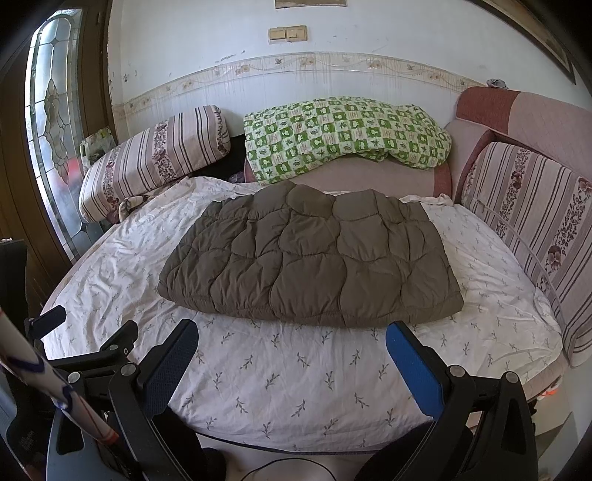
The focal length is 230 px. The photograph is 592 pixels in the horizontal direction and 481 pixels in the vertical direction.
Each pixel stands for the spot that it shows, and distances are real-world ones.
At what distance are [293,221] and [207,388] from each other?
306 millimetres

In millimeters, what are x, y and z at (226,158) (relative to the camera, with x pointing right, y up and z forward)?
(-272, 393, 844)

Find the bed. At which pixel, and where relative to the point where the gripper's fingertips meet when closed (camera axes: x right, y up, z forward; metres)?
[296,374], offset (0.004, -0.129, 0.155)

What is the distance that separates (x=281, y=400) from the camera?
0.253 metres

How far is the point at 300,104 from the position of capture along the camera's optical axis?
2.239 feet

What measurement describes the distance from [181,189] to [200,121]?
0.936 ft

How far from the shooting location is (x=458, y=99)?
26.62 inches

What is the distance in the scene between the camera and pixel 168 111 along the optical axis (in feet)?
2.956

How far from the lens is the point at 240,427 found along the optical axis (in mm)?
226

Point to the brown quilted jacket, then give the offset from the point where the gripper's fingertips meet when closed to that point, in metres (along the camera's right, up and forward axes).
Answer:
(315, 266), offset (0.032, 0.018, 0.209)

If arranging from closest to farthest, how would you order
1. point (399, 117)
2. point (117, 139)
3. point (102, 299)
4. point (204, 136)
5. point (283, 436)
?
point (283, 436), point (102, 299), point (399, 117), point (204, 136), point (117, 139)

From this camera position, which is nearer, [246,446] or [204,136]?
[246,446]

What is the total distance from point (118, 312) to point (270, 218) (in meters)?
0.364

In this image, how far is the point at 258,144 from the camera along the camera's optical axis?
718mm

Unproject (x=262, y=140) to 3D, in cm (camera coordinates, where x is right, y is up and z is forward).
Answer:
(-10.3, 39.6, 71.2)

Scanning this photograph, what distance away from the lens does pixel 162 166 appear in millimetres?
729

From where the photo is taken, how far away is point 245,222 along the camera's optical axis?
1.449 ft

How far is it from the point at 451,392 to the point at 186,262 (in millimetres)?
407

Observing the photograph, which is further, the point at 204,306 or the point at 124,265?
the point at 124,265
